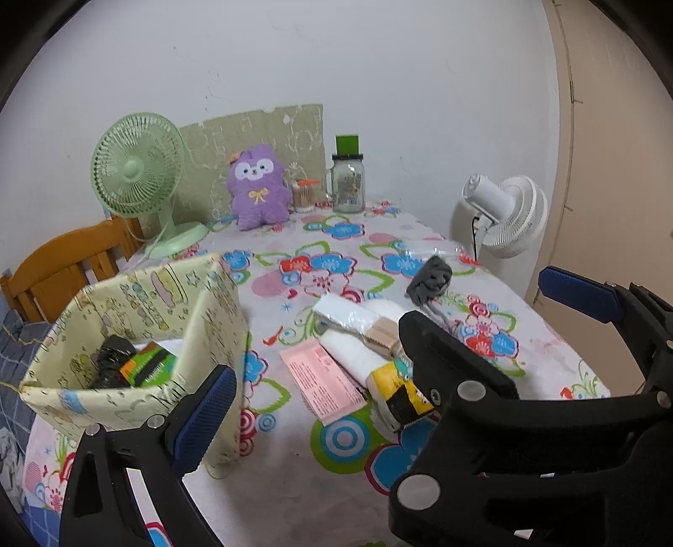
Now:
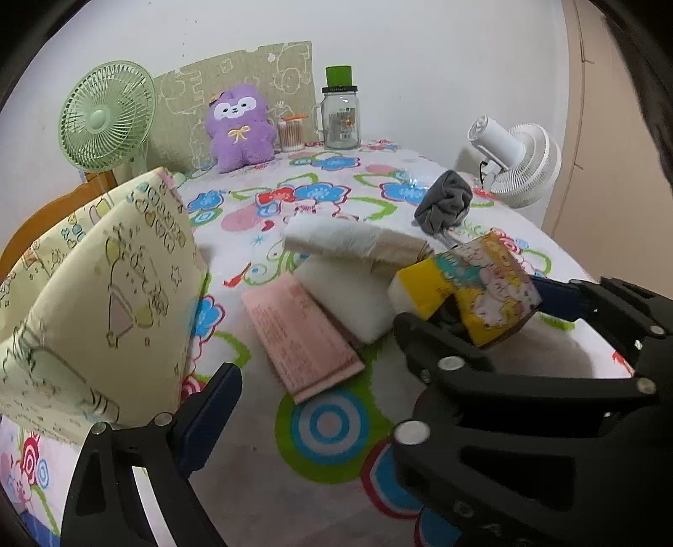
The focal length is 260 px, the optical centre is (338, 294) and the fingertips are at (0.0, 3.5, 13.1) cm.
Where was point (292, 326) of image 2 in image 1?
[319, 377]
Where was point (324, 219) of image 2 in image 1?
[338, 301]
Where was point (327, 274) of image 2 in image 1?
[341, 342]
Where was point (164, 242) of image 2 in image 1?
[229, 316]
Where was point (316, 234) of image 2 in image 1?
[333, 314]
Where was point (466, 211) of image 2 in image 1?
[448, 284]
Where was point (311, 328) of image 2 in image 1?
[332, 379]
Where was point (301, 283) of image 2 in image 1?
[324, 347]
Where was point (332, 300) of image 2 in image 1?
[346, 360]
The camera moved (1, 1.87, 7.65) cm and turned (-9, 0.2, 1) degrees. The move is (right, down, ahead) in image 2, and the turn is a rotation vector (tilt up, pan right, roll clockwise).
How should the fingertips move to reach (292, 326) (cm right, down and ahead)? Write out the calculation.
Same point in image 1: (319, 377)
Lens distortion: small
Without the rotation = (319, 377) rotated by (9, -0.2, -1) degrees = (320, 334)
Parallax in x = 320 - 292 = 28 px
Pixels from centre = 320 - 338 = -18 px
Depth = (focal length × move right - pixels from centre × move ahead) / parallax = (260 × 1 - (-18) × 7.65) / 28 = (260 - (-137.7)) / 28 = 397.7 / 28 = 14.2 cm
Right of the camera = (x - centre x) × depth / focal length = (292 - 338) × 14.2 / 260 = -2.5 cm
Down from the camera = (y - centre y) × depth / focal length = (326 - 294) × 14.2 / 260 = 1.7 cm
Offset = (right, down, depth) - fingertips = (-2.5, 1.7, 14.2) - (0.0, 3.5, 13.1) = (-2.5, -1.8, 1.1) cm
Between the fingers? no
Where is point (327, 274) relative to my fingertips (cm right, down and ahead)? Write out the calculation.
Same point in image 1: (341, 342)
Lens distortion: small
Without the rotation = (341, 342) rotated by (9, -0.2, -1) degrees = (341, 301)
Parallax in y = 301 - 274 = 27 px
Pixels from centre = 301 - 294 = 7 px
Depth = (focal length × move down - pixels from centre × move ahead) / parallax = (260 × 1.87 - 7 × 7.65) / 27 = (486.2 - 53.55) / 27 = 432.65 / 27 = 16.0 cm
Right of the camera = (x - centre x) × depth / focal length = (327 - 338) × 16.0 / 260 = -0.7 cm
Down from the camera = (y - centre y) × depth / focal length = (274 - 294) × 16.0 / 260 = -1.2 cm
Offset = (right, down, depth) - fingertips = (-0.7, -1.2, 16.0) - (0.0, 3.5, 13.1) = (-0.7, -4.7, 2.9) cm
Between the fingers? no
